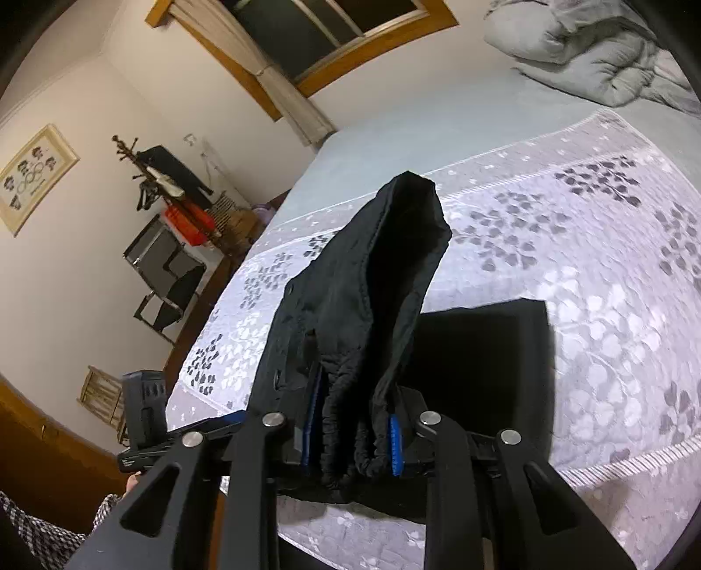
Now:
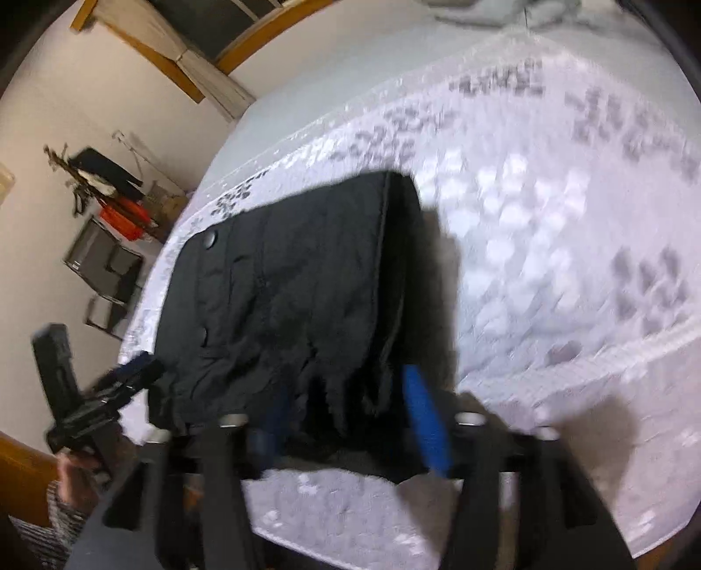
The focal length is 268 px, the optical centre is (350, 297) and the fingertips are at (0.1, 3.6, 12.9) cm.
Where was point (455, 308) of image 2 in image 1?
[559, 417]
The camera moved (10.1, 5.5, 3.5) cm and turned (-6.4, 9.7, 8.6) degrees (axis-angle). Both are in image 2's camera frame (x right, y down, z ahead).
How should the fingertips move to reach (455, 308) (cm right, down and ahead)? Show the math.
In image 1: (559, 417)
Lens distortion: too large to triangulate
Depth by eye ≈ 18.1 cm
Right of the camera ≈ 7.5 cm
Down from the camera ≈ 0.7 cm
Offset = (right, down, depth) − fingertips = (7.5, 0.7, 18.1) − (0.1, 3.6, 12.9) = (7.4, -2.9, 5.2) cm
Would the fingertips close on that exact spot? no
